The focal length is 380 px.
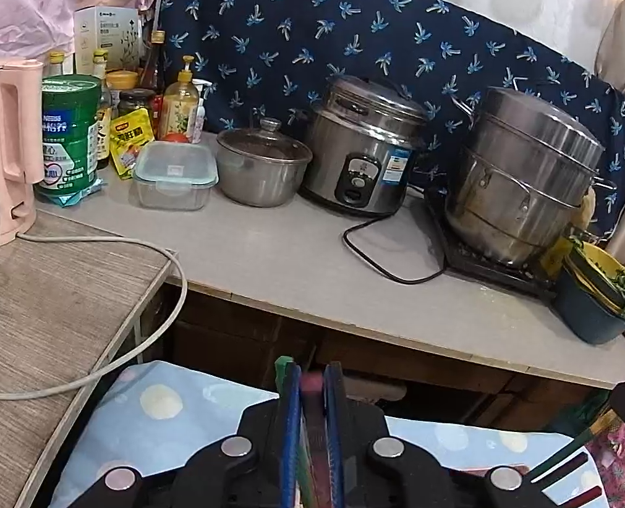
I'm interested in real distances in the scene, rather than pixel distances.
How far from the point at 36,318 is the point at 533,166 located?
767 mm

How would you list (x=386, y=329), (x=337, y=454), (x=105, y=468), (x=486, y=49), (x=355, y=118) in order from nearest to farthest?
(x=337, y=454), (x=105, y=468), (x=386, y=329), (x=355, y=118), (x=486, y=49)

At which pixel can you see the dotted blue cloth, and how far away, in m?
(164,417), 0.351 m

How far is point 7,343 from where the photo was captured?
285 millimetres

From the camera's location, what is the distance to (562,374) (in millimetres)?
529

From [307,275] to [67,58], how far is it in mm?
704

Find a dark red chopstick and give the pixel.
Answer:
(313, 429)

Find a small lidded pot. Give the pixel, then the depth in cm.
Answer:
(263,170), 67.4 cm

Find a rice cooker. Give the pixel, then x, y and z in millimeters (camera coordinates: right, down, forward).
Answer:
[361, 151], at (93, -193, 695)

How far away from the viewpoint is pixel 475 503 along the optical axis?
0.06 m

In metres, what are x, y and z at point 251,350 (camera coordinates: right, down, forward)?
(-0.116, 0.181, 0.697)

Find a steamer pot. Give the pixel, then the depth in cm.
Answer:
[522,182], 59.5 cm

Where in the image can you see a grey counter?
(287, 256)

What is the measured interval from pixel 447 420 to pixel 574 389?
0.34m

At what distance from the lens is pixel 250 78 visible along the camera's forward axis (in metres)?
0.94

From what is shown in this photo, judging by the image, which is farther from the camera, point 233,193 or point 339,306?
point 233,193

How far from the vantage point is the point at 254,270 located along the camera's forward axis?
1.799ft

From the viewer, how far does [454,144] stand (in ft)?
3.12

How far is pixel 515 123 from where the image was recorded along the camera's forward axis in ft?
1.91

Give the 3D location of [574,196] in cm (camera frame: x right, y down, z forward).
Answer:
(50.6, -11.8, 60.3)

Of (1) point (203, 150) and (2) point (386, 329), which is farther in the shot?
(1) point (203, 150)

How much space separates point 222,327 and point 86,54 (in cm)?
67.9

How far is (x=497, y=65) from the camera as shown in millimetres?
807
